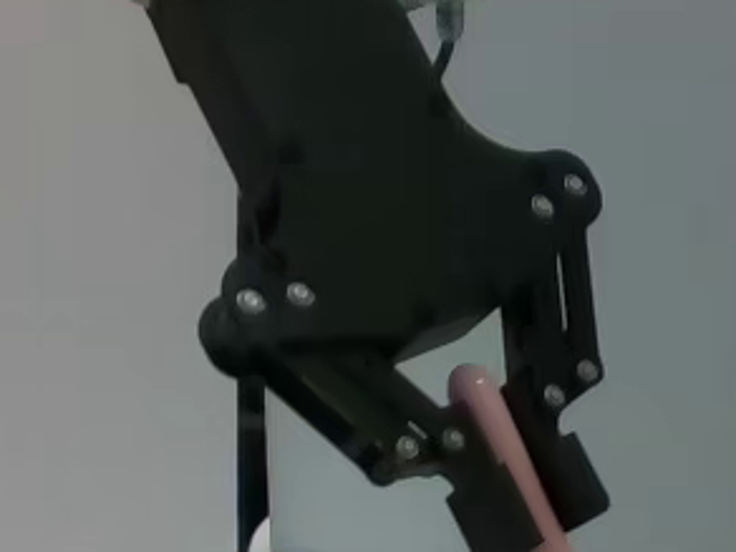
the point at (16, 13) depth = 918 mm.
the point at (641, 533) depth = 759 mm.
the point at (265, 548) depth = 1041 mm.
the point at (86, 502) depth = 942 mm.
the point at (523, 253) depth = 319 mm.
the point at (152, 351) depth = 972 mm.
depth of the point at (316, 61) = 320 mm.
